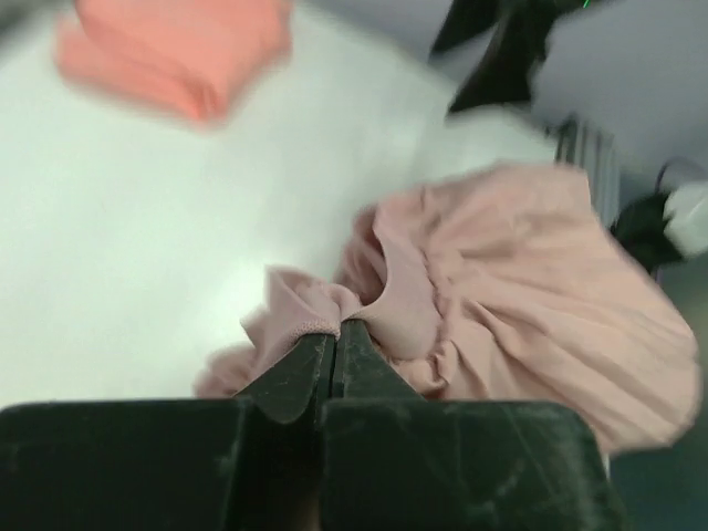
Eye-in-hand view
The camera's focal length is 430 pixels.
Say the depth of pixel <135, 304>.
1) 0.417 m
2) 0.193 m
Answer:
1
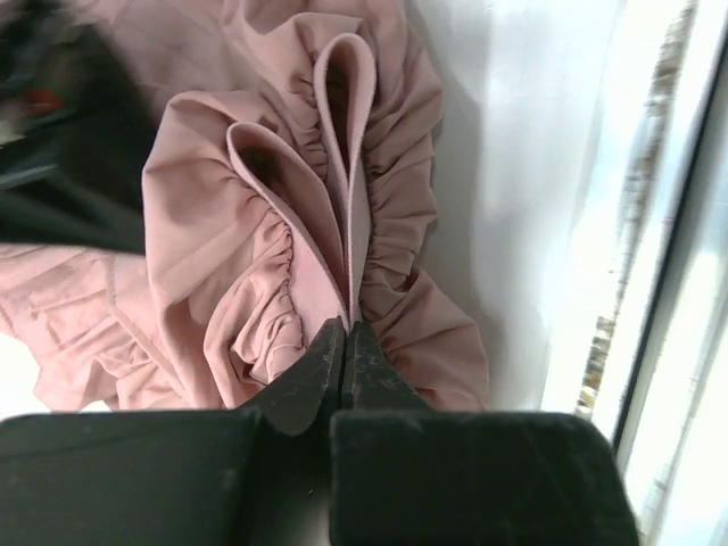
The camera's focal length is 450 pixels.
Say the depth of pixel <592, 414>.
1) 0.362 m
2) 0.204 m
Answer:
2
